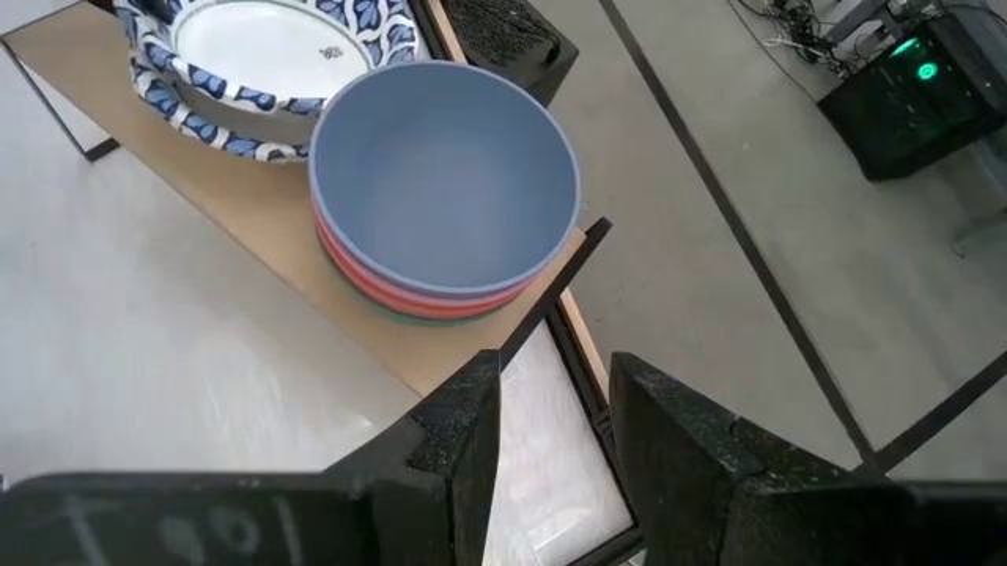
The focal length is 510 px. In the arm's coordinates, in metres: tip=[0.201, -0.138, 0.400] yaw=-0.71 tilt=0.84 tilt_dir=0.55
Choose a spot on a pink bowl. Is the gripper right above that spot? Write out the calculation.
Pink bowl: at (417, 305)
Spot straight below the gripper: (379, 479)
Offset right in the picture ≈ -0.011 m, after correcting for the viewing angle (in raw pixels, the point is right of the landing spot)
Offset up in the picture ≈ 0.075 m
Picture right, in the arm's axes = (cos(yaw), sin(yaw)) = (cos(-0.71), sin(-0.71)) = (0.758, -0.652)
Picture up, in the arm's axes = (-sin(yaw), cos(yaw)) = (0.652, 0.758)
Move = offset right * picture right + offset up * picture up = -0.011 * (0.758, -0.652) + 0.075 * (0.652, 0.758) = (0.041, 0.064) m
Goal = tip + move = (0.201, -0.138) + (0.041, 0.064) = (0.242, -0.074) m
Distance to move = sqrt(0.041^2 + 0.064^2) = 0.076 m
Lined up (within 0.02 m)? 0.076 >= 0.02, so no
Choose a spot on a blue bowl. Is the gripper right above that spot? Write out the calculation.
Blue bowl: at (446, 178)
Spot straight below the gripper: (379, 479)
Offset right in the picture ≈ 0.002 m
Offset up in the picture ≈ 0.172 m
Picture right, in the arm's axes = (cos(yaw), sin(yaw)) = (cos(-0.71), sin(-0.71)) = (0.758, -0.652)
Picture up, in the arm's axes = (-sin(yaw), cos(yaw)) = (0.652, 0.758)
Move = offset right * picture right + offset up * picture up = 0.002 * (0.758, -0.652) + 0.172 * (0.652, 0.758) = (0.114, 0.129) m
Goal = tip + move = (0.201, -0.138) + (0.114, 0.129) = (0.315, -0.009) m
Distance to move = sqrt(0.114^2 + 0.129^2) = 0.172 m
Lined up (within 0.02 m)? 0.172 >= 0.02, so no
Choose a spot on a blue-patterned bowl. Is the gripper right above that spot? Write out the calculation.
Blue-patterned bowl: at (375, 24)
Spot straight below the gripper: (379, 479)
Offset right in the picture ≈ -0.058 m
Offset up in the picture ≈ 0.308 m
Picture right, in the arm's axes = (cos(yaw), sin(yaw)) = (cos(-0.71), sin(-0.71)) = (0.758, -0.652)
Picture up, in the arm's axes = (-sin(yaw), cos(yaw)) = (0.652, 0.758)
Move = offset right * picture right + offset up * picture up = -0.058 * (0.758, -0.652) + 0.308 * (0.652, 0.758) = (0.157, 0.271) m
Goal = tip + move = (0.201, -0.138) + (0.157, 0.271) = (0.358, 0.133) m
Distance to move = sqrt(0.157^2 + 0.271^2) = 0.313 m
Lined up (within 0.02 m)? 0.313 >= 0.02, so no
